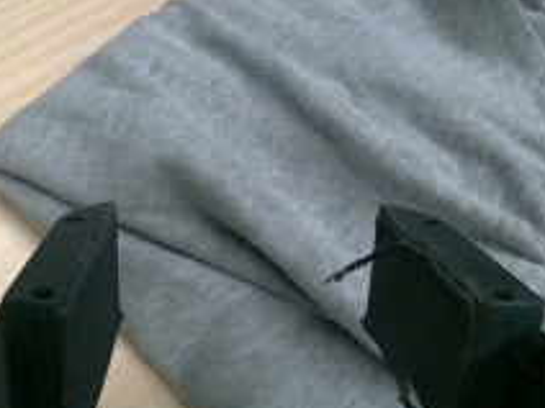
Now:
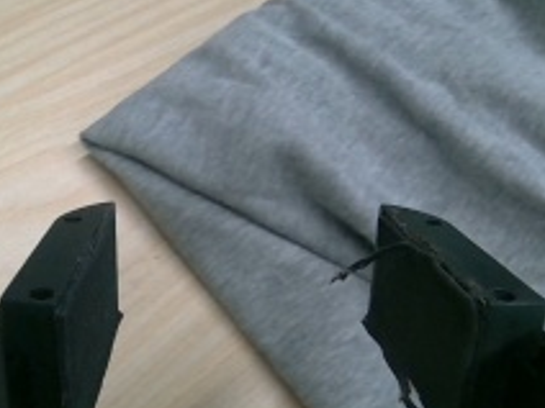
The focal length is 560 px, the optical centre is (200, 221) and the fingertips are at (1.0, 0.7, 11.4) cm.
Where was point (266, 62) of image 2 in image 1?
[156, 69]
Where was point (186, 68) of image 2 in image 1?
[75, 79]
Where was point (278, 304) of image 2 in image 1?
[175, 323]
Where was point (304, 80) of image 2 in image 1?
[197, 85]
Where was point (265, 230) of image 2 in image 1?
[158, 246]
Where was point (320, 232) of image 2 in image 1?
[214, 244]
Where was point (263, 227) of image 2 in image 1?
[155, 243]
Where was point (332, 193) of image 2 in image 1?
[220, 204]
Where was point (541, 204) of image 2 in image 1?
[437, 200]
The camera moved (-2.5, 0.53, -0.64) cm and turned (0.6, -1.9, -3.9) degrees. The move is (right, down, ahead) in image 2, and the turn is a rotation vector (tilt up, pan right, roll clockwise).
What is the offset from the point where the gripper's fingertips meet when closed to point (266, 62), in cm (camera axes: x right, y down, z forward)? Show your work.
In image 1: (156, 69)
Lens distortion: small
Corrected for the turn = (156, 69) rotated by (-0.6, 1.9, 3.9) degrees = (185, 74)
Disparity in x = 185 - 266 = -81 px
Pixels from centre = 185 - 200 = -15 px
Depth = (focal length * move right - pixels from centre * move ahead) / disparity = (560 * (-2.5) - (-15) * (-0.64)) / (-81) = (-1400 - 9.6) / (-81) = -1409.6 / (-81) = 17.4 cm
Right of the camera = (x - centre x) * depth / focal length = (266 - 200) * 17.4 / 560 = 2.1 cm
Down from the camera = (y - centre y) * depth / focal length = (62 - 221) * 17.4 / 560 = -4.9 cm
Offset = (right, down, depth) - fingertips = (2.1, -4.9, 17.4) - (1.0, 0.7, 11.4) = (1.1, -5.6, 6.0) cm
Between the fingers? no
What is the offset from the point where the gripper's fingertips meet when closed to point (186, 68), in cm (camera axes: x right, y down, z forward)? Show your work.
In image 1: (75, 79)
Lens distortion: small
Corrected for the turn = (75, 79) rotated by (-0.6, 1.9, 3.9) degrees = (104, 79)
Disparity in x = 104 - 186 = -82 px
Pixels from centre = 104 - 200 = -96 px
Depth = (focal length * move right - pixels from centre * move ahead) / disparity = (560 * (-2.5) - (-96) * (-0.64)) / (-82) = (-1400 - 61.44) / (-82) = -1461.44 / (-82) = 17.8 cm
Right of the camera = (x - centre x) * depth / focal length = (186 - 200) * 17.8 / 560 = -0.4 cm
Down from the camera = (y - centre y) * depth / focal length = (68 - 221) * 17.8 / 560 = -4.9 cm
Offset = (right, down, depth) - fingertips = (-0.4, -4.9, 17.8) - (1.0, 0.7, 11.4) = (-1.4, -5.6, 6.4) cm
Between the fingers? no
